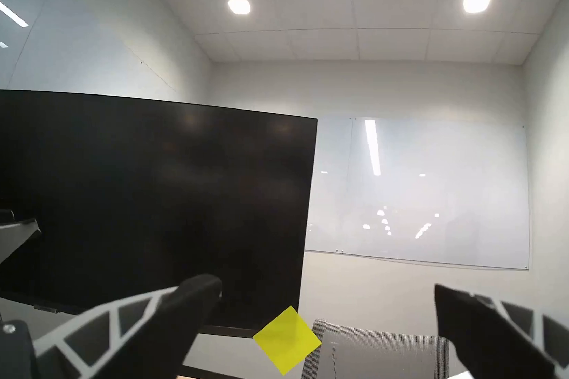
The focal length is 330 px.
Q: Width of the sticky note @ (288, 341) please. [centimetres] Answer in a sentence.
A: The sticky note @ (288, 341) is roughly 7.7 centimeters across.
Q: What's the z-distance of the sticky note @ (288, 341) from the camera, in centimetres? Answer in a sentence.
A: From the lens, the sticky note @ (288, 341) is about 49.9 centimeters away.
